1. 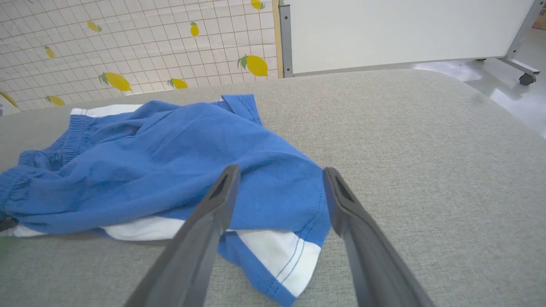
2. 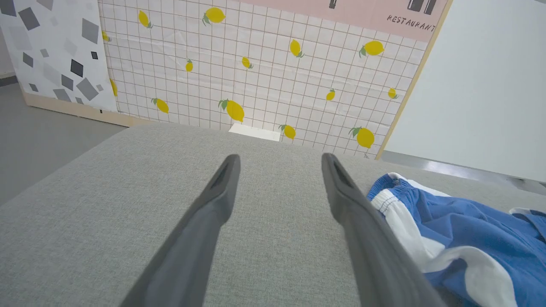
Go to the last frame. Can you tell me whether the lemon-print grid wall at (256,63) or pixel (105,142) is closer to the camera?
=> Pixel (105,142).
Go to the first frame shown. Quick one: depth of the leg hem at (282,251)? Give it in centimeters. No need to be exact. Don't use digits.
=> Fourteen centimetres.
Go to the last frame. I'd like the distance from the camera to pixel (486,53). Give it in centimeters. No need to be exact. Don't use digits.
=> Eighty-four centimetres.
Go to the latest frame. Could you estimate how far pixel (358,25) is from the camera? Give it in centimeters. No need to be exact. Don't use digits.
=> Seventy-two centimetres.
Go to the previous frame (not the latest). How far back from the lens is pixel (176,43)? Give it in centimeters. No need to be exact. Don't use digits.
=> Seventy-seven centimetres.
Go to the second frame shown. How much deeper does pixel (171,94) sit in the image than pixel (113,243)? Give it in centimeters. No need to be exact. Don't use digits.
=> Seventy-two centimetres.
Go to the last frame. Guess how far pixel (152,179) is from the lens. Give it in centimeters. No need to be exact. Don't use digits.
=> Twenty-eight centimetres.
